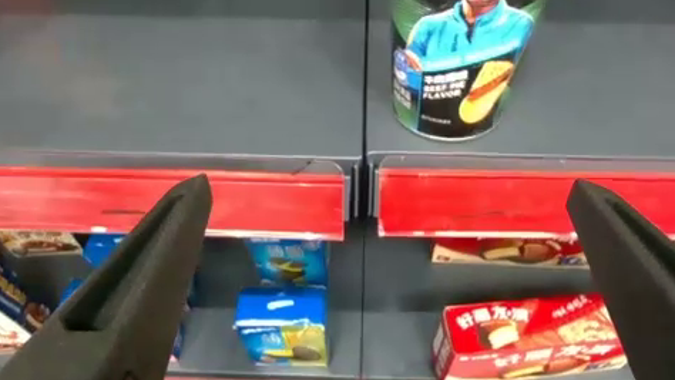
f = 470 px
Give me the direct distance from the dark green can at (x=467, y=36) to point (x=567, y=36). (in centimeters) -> Approx. 14.5 centimeters.
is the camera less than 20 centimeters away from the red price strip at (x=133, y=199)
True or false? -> False.
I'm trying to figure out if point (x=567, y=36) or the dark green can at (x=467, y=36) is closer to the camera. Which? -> The dark green can at (x=467, y=36).
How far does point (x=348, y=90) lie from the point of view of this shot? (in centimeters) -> Approx. 29.0 centimeters.
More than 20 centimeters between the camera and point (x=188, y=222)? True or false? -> False.
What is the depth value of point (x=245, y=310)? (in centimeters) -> Approx. 50.2 centimeters.
